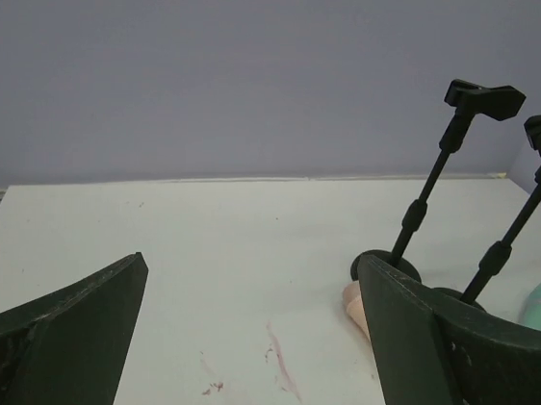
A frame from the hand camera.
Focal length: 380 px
- Is the distance from the camera to point column 301, row 284 greater than the distance to point column 342, row 165?
A. Yes
B. No
- B
- Is point column 54, row 268 less than 20 cm out from the lens?
A. No
B. Yes
- A
- Do you think point column 489, row 137 or point column 23, row 285 is closer to the camera?
A. point column 23, row 285
B. point column 489, row 137
- A
- quick q: point column 357, row 145 under 200 cm from the cam?
A. Yes
B. No
- A
- Tell me how far into the scene point column 332, row 338 sits, measured from the camera.
A. 94.7 cm
B. 48.7 cm
C. 184.2 cm
D. 358.2 cm
- B
- Taking depth into account, what's the distance between point column 357, row 145 and point column 23, row 285?
A. 65.3 cm
B. 132.0 cm
- A
- Q: distance between point column 332, row 338 and point column 301, row 284?
A. 9.8 cm
B. 21.5 cm
C. 14.5 cm
D. 6.6 cm
- A
